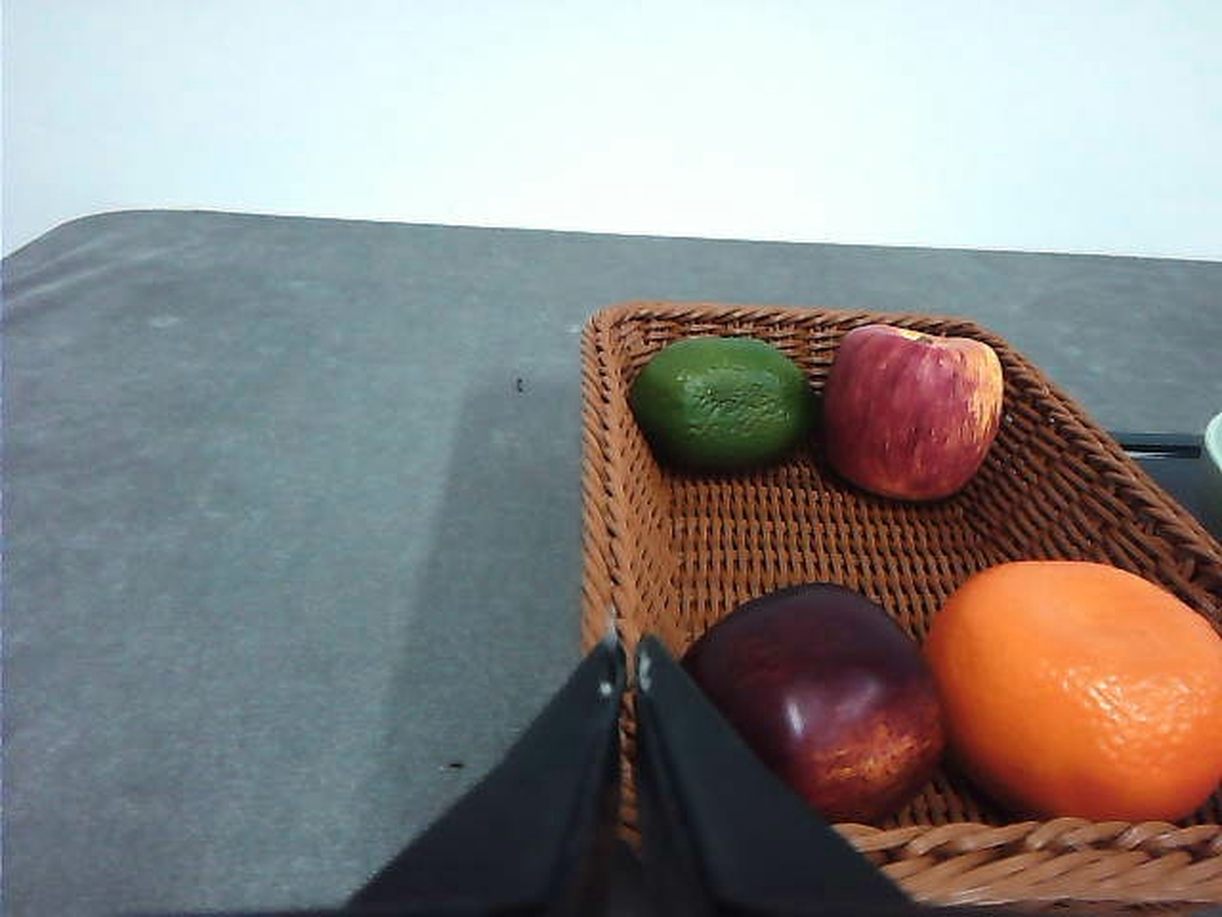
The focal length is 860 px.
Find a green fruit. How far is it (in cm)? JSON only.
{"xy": [722, 402], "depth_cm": 35.6}
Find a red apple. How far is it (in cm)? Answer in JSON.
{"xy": [913, 409], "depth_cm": 33.9}
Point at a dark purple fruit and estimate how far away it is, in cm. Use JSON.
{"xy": [821, 698], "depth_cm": 20.2}
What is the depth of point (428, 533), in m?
0.356
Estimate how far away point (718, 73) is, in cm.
66.7
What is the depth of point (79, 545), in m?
0.336
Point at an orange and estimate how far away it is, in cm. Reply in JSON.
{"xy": [1079, 688], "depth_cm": 21.1}
